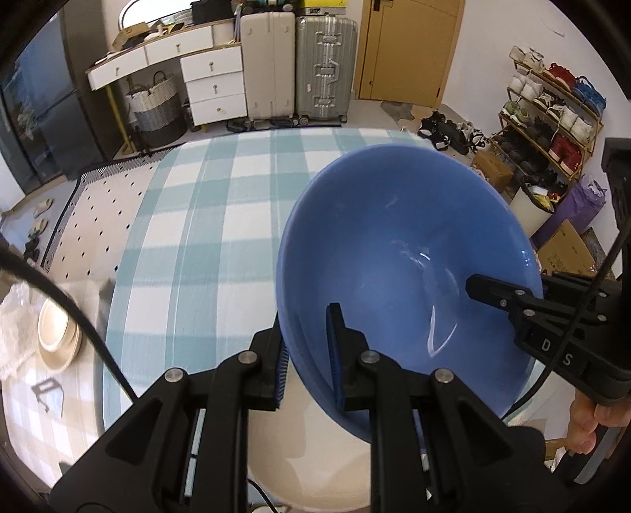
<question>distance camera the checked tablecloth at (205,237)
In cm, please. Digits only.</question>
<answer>38.5</answer>
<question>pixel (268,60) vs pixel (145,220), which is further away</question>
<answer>pixel (268,60)</answer>
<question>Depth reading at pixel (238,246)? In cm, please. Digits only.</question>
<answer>37.7</answer>
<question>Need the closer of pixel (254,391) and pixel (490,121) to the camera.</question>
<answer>pixel (254,391)</answer>
